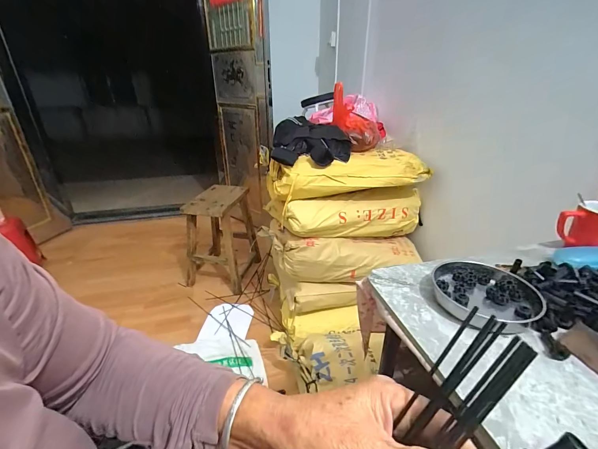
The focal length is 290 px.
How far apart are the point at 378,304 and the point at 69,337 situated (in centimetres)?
38.5

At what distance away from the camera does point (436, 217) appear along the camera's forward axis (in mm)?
1399

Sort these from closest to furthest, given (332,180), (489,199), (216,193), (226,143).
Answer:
1. (332,180)
2. (489,199)
3. (216,193)
4. (226,143)

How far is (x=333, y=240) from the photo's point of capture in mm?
1192

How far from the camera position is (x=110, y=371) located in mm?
258

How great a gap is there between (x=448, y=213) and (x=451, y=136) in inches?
14.02

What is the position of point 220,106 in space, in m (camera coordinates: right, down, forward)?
(-0.684, -1.037, 2.585)

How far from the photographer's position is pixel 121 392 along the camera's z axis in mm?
248

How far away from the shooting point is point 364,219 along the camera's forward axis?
121.6 centimetres

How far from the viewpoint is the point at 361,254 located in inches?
48.64

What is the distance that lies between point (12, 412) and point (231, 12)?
2627mm

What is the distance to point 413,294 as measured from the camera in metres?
0.46

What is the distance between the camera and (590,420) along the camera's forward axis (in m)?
0.29

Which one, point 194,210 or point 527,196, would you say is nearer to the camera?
point 527,196

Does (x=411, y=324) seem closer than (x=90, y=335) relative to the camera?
No

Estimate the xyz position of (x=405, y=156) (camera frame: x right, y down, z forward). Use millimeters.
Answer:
(457, -291, 1264)

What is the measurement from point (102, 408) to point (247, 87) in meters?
2.28

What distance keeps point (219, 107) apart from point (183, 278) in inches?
62.06

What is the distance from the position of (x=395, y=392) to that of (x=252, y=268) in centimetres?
193.5

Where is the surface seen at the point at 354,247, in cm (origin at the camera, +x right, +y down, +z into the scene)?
(23.5, 9.8, 124.6)

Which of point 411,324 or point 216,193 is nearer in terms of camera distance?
point 411,324

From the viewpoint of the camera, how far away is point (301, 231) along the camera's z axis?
1.13 metres

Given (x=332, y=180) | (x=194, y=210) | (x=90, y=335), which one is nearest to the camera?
(x=90, y=335)
